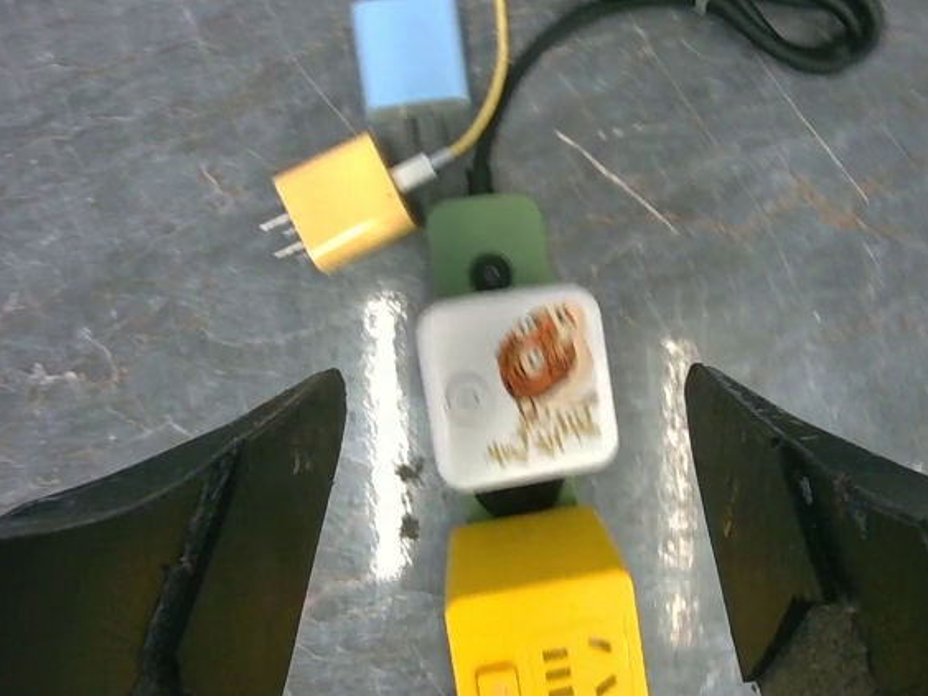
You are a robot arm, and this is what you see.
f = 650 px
Does nudging the yellow charger at (x=340, y=205) on its left side, as the camera sees it, move it farther or closer, relative to the yellow cube socket at (x=546, y=609)?
Answer:
closer
If the photo were flipped upside down, which of the green socket strip at (x=488, y=238) or the yellow cube socket at (x=546, y=609) would end up nearer the bottom edge?
Answer:
the green socket strip
